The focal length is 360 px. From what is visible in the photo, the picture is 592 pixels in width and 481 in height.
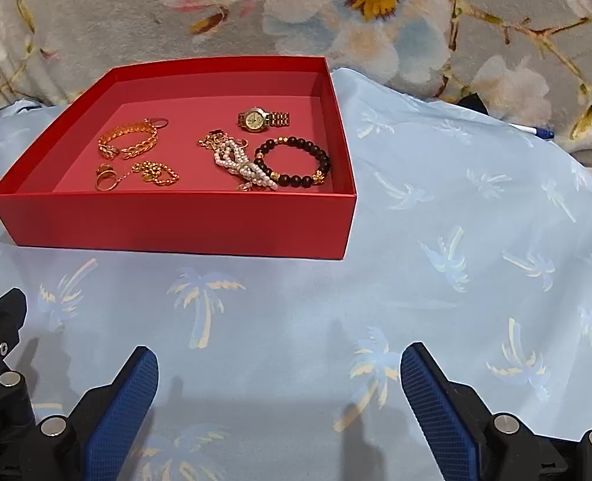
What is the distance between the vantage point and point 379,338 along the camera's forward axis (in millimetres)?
178

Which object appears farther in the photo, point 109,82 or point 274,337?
point 109,82

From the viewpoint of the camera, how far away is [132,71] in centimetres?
35.2

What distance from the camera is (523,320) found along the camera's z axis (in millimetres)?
190

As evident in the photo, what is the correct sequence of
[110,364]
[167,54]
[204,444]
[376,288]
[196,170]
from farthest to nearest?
[167,54], [196,170], [376,288], [110,364], [204,444]

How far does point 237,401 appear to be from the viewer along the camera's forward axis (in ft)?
0.48

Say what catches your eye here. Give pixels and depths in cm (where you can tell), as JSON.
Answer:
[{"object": "pearl strand", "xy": [239, 161]}, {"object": "floral grey blanket", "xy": [512, 9], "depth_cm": 30.8}, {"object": "red tray", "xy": [173, 220], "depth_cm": 19.6}, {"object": "gold watch", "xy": [261, 119], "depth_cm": 32.0}, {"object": "dark bead bracelet", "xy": [294, 161]}, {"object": "gold chain bracelet", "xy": [126, 141]}]

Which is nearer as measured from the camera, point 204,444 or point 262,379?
point 204,444

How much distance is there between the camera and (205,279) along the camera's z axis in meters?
0.20

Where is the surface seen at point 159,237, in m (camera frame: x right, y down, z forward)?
(-0.081, -0.002, 0.206)

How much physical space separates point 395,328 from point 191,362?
0.345 ft

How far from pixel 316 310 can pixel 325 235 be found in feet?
0.14

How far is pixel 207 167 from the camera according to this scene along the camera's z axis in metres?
0.28

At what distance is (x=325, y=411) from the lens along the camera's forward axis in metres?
0.14

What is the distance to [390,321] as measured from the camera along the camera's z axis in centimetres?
18.7

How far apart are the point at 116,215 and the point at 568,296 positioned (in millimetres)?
306

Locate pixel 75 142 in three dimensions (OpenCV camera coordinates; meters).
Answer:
(-0.207, -0.096, 0.290)

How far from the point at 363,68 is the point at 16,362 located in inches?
17.90
